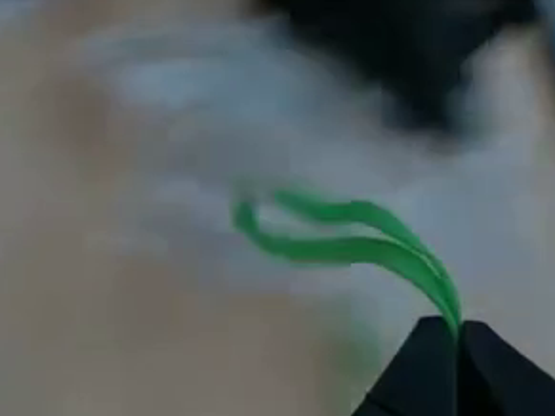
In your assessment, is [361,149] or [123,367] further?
[361,149]

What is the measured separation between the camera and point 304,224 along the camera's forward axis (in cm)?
31.2

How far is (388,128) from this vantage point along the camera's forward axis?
373 mm

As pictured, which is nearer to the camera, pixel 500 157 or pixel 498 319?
pixel 498 319

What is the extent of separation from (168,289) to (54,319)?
4.5cm

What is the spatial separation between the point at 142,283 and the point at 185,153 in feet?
0.239

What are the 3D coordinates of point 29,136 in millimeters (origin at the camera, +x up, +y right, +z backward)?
(30, -104, -291)

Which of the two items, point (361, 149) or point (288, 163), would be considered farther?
point (361, 149)

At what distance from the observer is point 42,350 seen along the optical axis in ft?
0.800

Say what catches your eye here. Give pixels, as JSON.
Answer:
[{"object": "green rubber band", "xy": [342, 231]}]

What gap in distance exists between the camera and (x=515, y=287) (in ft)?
1.118

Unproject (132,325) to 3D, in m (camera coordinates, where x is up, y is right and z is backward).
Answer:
(-0.047, -0.056, -0.259)

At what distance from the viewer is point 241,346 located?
0.269 metres

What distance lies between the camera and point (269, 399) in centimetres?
26.0

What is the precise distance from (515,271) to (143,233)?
20.8 cm

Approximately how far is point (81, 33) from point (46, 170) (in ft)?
0.277

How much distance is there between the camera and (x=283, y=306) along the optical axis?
11.24 inches

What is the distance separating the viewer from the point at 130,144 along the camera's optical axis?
30.6 cm
